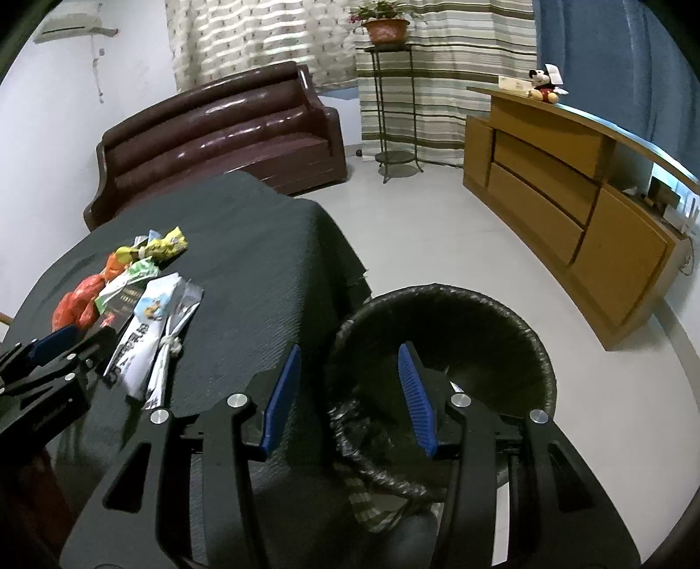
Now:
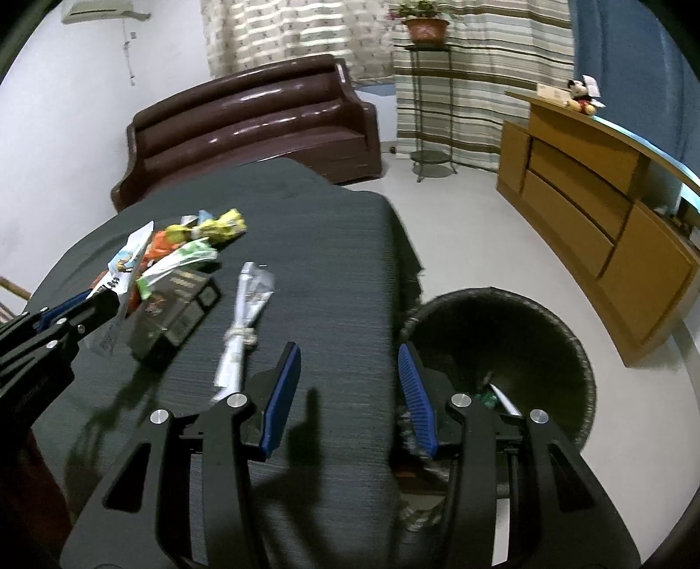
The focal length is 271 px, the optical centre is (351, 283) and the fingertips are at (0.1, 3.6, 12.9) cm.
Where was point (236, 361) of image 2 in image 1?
[162, 367]
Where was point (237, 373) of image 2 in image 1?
[162, 378]
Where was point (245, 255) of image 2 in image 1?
[184, 271]
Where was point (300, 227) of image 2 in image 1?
[234, 240]
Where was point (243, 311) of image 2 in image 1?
[171, 322]
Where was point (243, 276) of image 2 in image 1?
[173, 290]
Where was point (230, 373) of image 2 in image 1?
[157, 378]
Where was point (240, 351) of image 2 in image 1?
[166, 358]
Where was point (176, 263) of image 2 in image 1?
[125, 282]
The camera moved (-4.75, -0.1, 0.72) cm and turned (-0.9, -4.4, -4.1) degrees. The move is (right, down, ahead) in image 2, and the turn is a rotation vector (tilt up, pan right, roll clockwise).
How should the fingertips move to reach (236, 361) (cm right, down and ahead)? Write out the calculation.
Match in image 1: (162, 367)
Lens distortion: too large to triangulate
Depth ~ 13.6 cm
Right of the camera ~ -6.4 cm
Down from the camera ~ 4.4 cm
From the fingertips = (right, down, depth) - fingertips = (-6.4, 4.4, 13.6) - (0.1, 3.6, 12.9) = (-6.5, 0.8, 0.7) cm
Between the fingers? no
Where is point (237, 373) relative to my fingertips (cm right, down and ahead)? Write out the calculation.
Match in image 1: (162, 378)
Lens distortion: too large to triangulate
Depth ~ 13.1 cm
Right of the camera ~ -6.2 cm
Down from the camera ~ 4.9 cm
From the fingertips = (right, down, depth) - fingertips = (-6.2, 4.9, 13.1) - (0.1, 3.6, 12.9) = (-6.3, 1.3, 0.2) cm
Between the fingers? no
